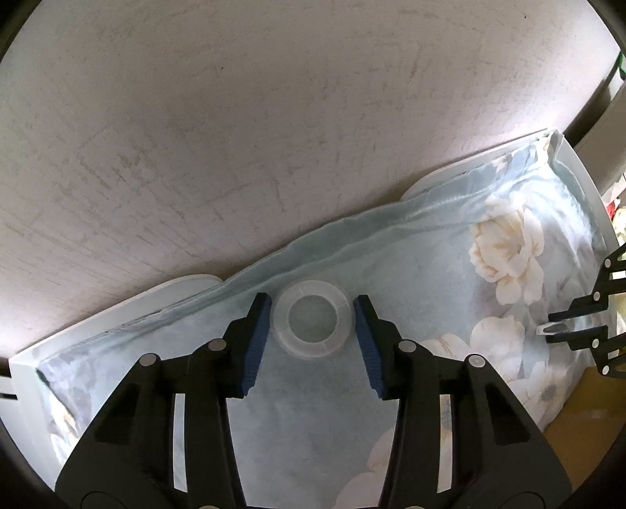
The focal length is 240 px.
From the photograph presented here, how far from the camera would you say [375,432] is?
9.5cm

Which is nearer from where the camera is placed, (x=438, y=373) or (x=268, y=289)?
(x=438, y=373)

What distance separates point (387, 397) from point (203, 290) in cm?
10.5

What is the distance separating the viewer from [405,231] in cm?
13.4

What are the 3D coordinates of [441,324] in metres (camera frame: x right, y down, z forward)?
(0.072, 0.037, 0.115)

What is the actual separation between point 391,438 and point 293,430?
5.0 centimetres

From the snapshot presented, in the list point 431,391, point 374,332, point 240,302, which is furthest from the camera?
point 240,302

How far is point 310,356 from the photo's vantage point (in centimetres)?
11.3

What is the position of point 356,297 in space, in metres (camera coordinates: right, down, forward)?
(0.024, 0.020, 0.119)

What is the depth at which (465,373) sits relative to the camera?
6.4 centimetres

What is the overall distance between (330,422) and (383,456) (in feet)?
0.117

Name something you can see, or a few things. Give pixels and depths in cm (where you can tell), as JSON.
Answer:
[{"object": "textured wall", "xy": [274, 117]}, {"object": "floral cloth", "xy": [431, 290], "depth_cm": 12.2}]

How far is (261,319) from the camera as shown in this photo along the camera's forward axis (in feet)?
0.336

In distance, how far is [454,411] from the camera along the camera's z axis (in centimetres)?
5.8

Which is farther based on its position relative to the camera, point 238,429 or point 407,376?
point 238,429

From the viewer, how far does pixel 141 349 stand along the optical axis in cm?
11.3

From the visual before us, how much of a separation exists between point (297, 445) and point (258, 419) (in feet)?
0.079

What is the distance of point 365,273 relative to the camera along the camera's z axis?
0.127 metres
